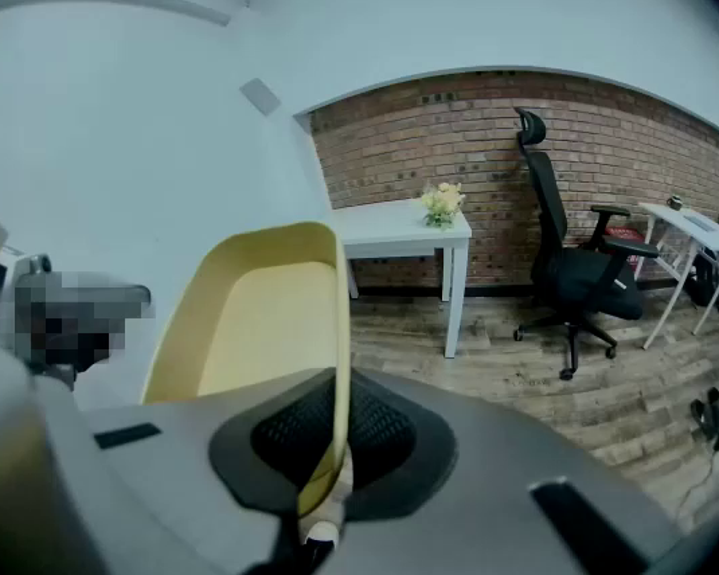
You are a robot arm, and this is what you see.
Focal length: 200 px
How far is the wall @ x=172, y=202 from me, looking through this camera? Close to 57.2 centimeters.
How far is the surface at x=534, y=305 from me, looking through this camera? Close to 121.7 centimeters.
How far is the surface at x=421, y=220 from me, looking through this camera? Close to 81.2 centimeters.
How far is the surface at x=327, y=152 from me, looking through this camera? Close to 115.7 centimeters.
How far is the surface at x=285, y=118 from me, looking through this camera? Close to 90.1 centimeters.
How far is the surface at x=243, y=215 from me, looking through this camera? Close to 89.3 centimeters.
